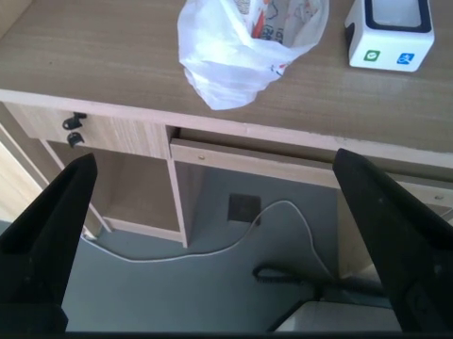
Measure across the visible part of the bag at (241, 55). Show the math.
True size ≈ 15.5 cm
Endpoints: (179, 55), (301, 55)
Size in pixels = 301 - 179 = 122 px
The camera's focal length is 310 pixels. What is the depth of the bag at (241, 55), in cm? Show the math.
Depth = focal length · true size / size in pixels = 310 · 15.5 / 122 = 39.4 cm
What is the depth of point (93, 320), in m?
0.98
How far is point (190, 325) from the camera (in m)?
0.95
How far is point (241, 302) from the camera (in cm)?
97.8
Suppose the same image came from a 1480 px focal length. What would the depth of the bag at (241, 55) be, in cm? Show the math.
Depth = focal length · true size / size in pixels = 1480 · 15.5 / 122 = 188.0 cm
